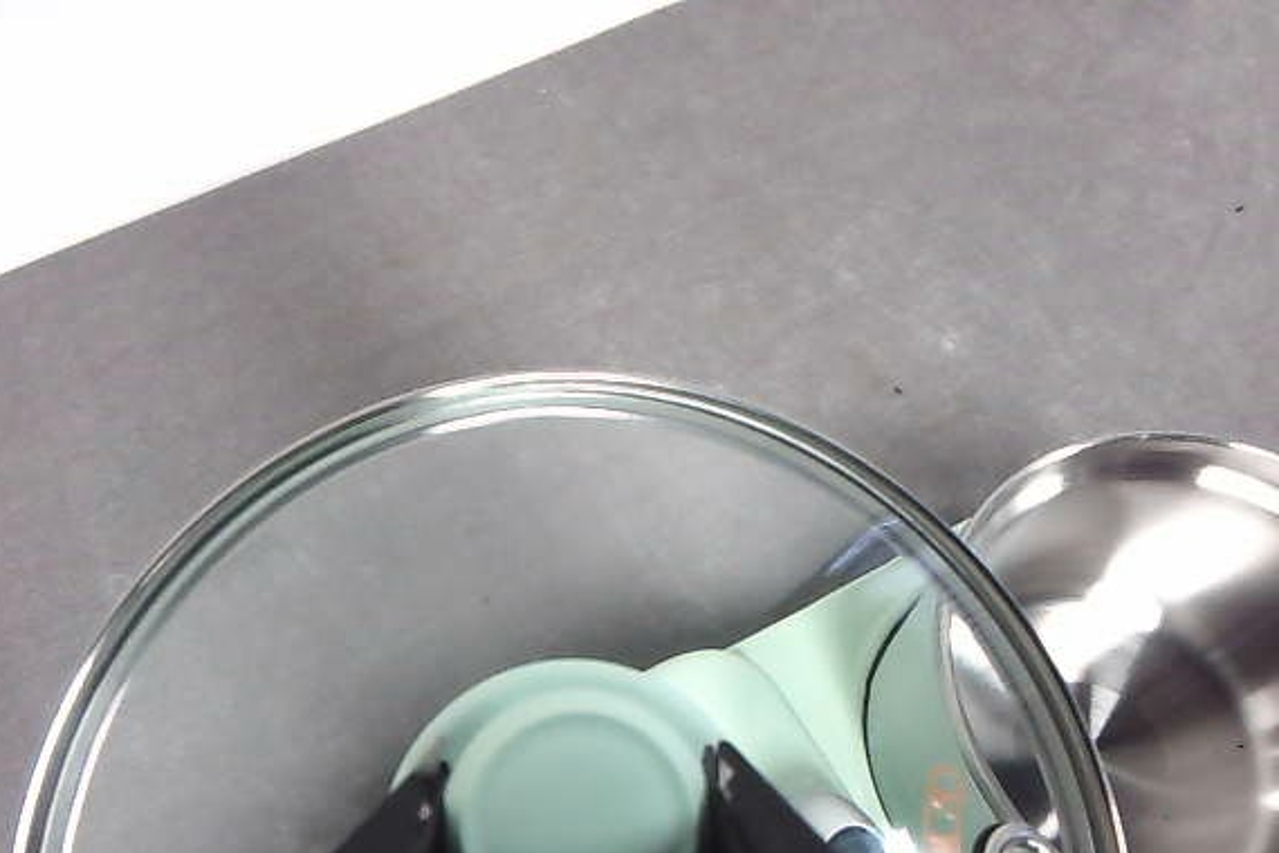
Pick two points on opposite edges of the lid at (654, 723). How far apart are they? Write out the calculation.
True size ≈ 14.8 cm
Edges: (54, 723), (1075, 723)
Size in the image = 1075 - 54 = 1021 px
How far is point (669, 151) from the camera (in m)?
0.566
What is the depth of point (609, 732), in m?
0.110
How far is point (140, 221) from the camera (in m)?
0.551
